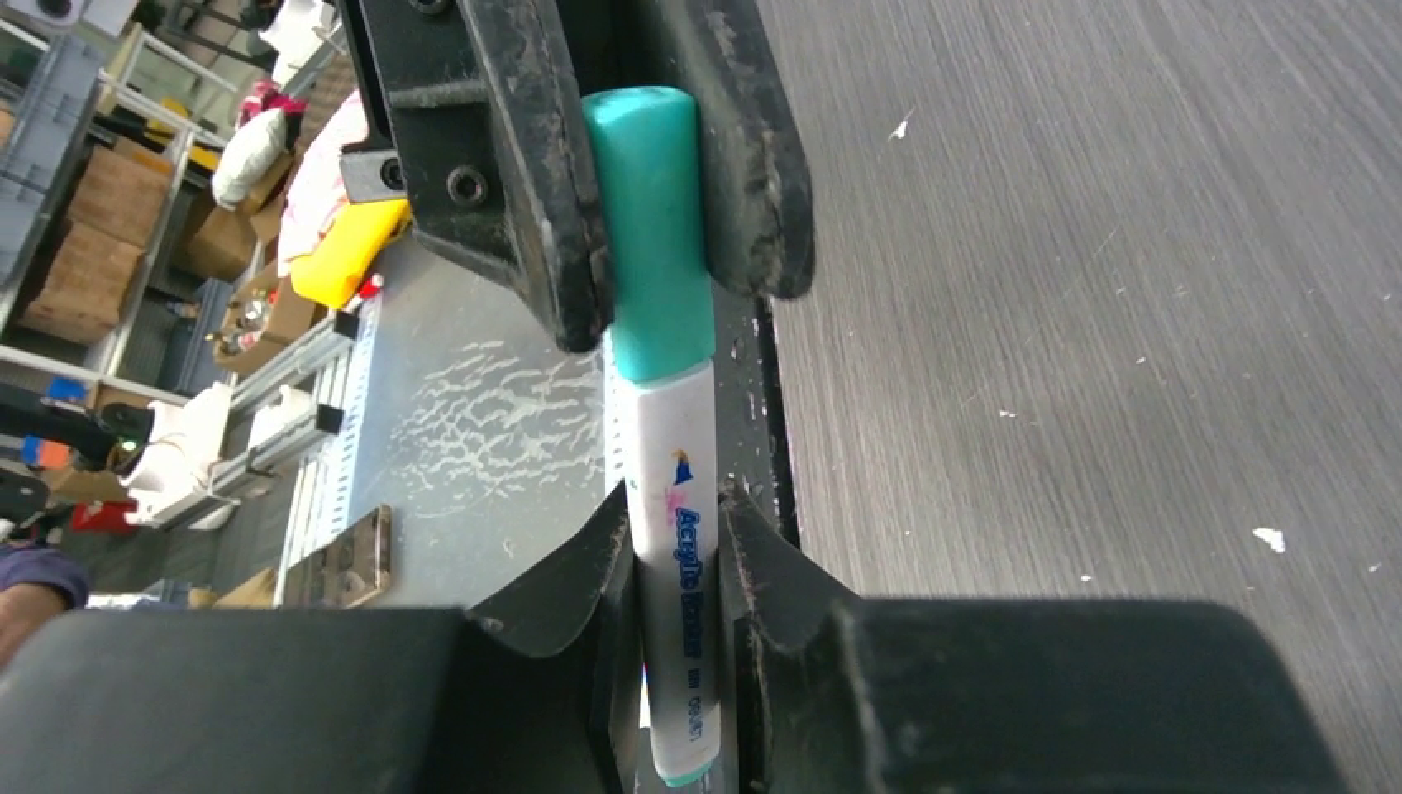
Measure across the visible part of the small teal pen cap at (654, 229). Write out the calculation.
Actual size ≈ 3.3 cm
Edges: (637, 88), (672, 374)
Size in the image = √((672 - 637)² + (374 - 88)²) = 288 px
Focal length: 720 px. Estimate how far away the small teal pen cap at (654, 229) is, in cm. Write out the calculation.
Depth = focal length · actual size / size in the image = 720 · 3.3 / 288 = 8.2 cm
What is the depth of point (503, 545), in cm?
51.5
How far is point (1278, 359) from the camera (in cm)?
27.0
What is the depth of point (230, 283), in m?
3.664
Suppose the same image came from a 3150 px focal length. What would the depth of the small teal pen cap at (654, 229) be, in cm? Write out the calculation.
Depth = focal length · actual size / size in the image = 3150 · 3.3 / 288 = 36.1 cm
